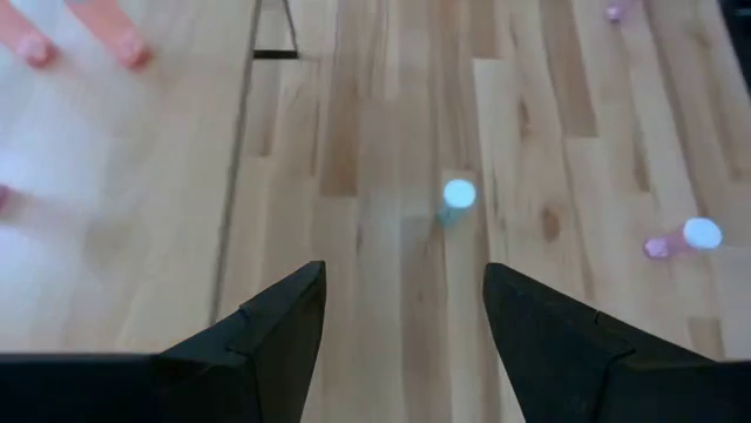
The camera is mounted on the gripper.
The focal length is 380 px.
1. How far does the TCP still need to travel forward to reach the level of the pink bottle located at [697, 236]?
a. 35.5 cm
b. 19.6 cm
b
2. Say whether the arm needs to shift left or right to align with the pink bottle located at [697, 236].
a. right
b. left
a
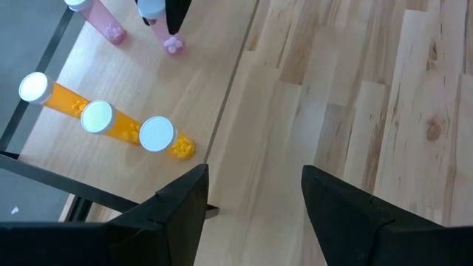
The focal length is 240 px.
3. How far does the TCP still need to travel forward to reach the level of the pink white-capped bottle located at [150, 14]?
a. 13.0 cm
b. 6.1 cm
a
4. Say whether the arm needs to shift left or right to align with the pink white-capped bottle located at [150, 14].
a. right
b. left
b
